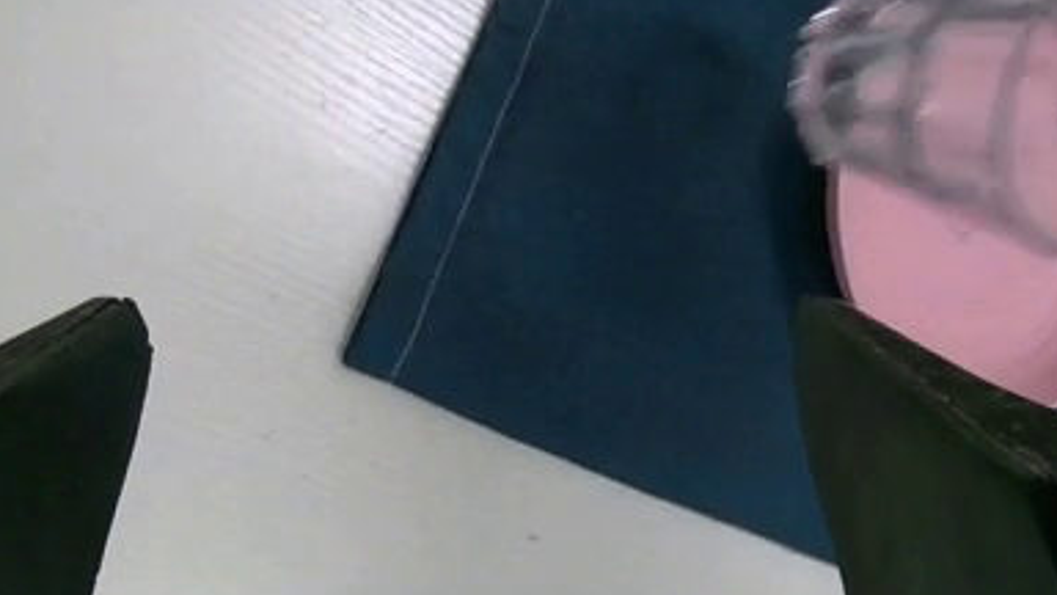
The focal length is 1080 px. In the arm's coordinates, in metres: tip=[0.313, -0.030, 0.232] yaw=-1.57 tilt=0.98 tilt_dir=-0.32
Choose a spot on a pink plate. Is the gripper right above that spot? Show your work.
Pink plate: at (1030, 323)
Spot straight below the gripper: (203, 266)
Gap right in the picture ≈ 0.376 m
Gap up in the picture ≈ -0.036 m
Picture right, in the arm's axes = (cos(yaw), sin(yaw)) = (cos(-1.57), sin(-1.57)) = (0.001, -1.000)
Picture up, in the arm's axes = (-sin(yaw), cos(yaw)) = (1.000, 0.001)
Move = gap right * picture right + gap up * picture up = 0.376 * (0.001, -1.000) + (-0.036) * (1.000, 0.001) = (-0.036, -0.376) m
New position = tip + move = (0.313, -0.030) + (-0.036, -0.376) = (0.277, -0.406) m
Length of the move = sqrt((-0.036)^2 + (-0.376)^2) = 0.378 m
Lined up (within 0.02 m)? 0.378 >= 0.02, so no
